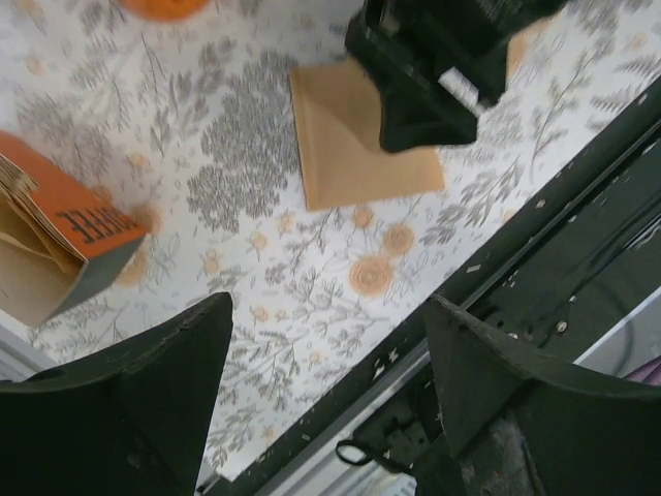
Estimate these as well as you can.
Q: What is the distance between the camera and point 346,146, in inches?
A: 13.2 in
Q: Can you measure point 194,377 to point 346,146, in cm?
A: 26.3 cm
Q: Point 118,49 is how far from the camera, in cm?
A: 30.5 cm
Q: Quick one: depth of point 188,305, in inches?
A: 14.3 in
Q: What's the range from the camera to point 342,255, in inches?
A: 14.3 in
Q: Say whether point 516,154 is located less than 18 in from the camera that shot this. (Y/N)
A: Y
